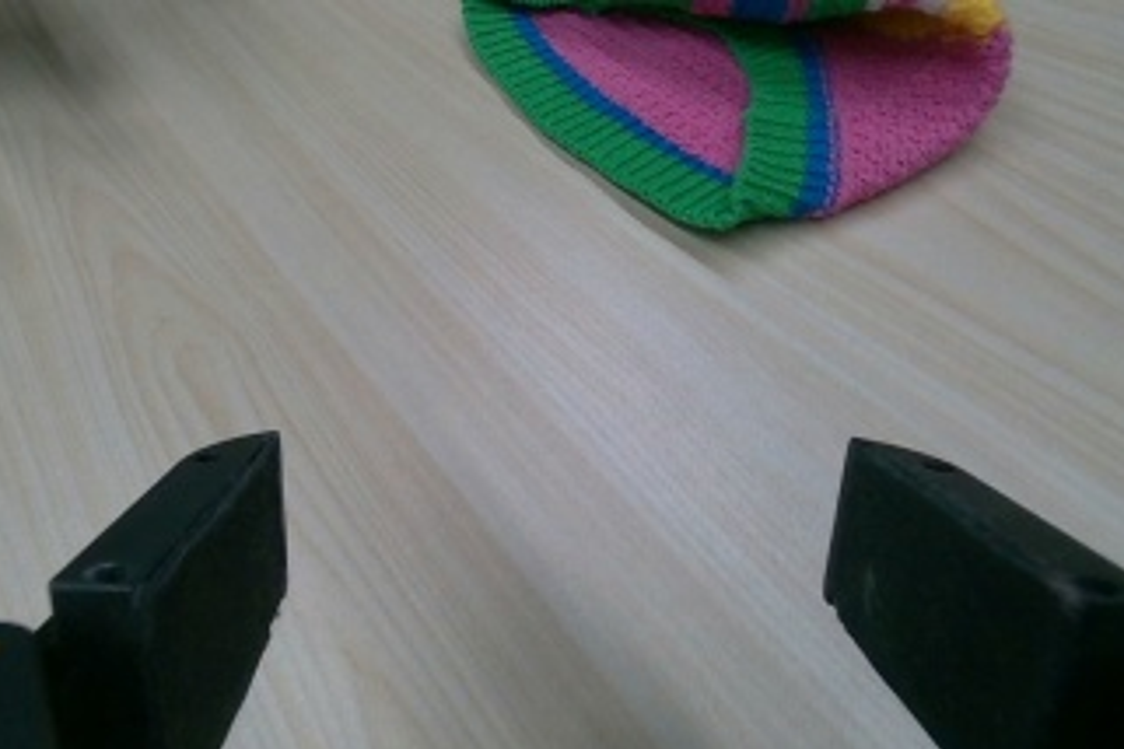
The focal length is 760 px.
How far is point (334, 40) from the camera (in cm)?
28.2
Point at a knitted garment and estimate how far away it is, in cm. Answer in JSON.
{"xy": [754, 110], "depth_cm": 20.7}
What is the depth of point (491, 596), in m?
0.161
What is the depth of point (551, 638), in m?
0.154
